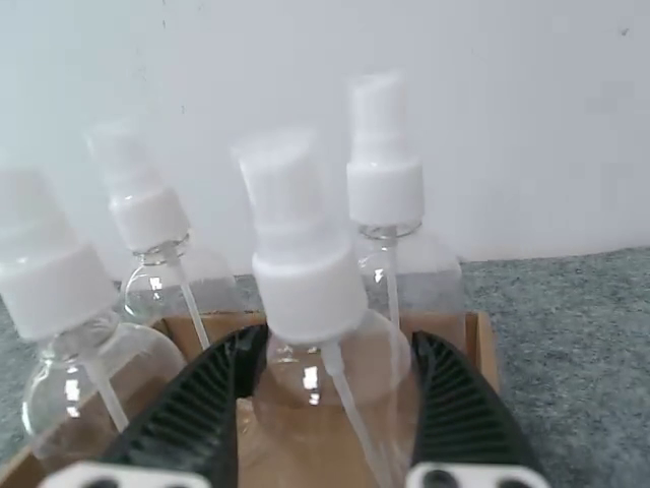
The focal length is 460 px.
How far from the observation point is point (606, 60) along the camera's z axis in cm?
25.6

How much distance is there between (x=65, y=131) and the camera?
0.35 metres

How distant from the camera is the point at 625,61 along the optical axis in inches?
10.03

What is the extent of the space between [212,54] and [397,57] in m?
0.12

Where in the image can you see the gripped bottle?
(330, 390)

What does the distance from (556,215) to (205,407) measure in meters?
0.29

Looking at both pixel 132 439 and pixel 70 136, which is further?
pixel 70 136

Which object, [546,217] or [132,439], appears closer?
[132,439]

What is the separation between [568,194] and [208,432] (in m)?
0.29

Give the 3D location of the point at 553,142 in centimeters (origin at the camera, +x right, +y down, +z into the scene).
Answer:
(14.4, -6.1, 28.6)

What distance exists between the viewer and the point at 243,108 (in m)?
0.31

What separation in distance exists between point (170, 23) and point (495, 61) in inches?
7.84

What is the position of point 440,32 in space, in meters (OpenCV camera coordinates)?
(0.068, -0.120, 0.265)

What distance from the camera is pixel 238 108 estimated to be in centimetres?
31.4

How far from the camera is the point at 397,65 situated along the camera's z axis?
280 mm

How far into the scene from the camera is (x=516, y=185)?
0.30 meters

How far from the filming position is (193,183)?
0.35 metres
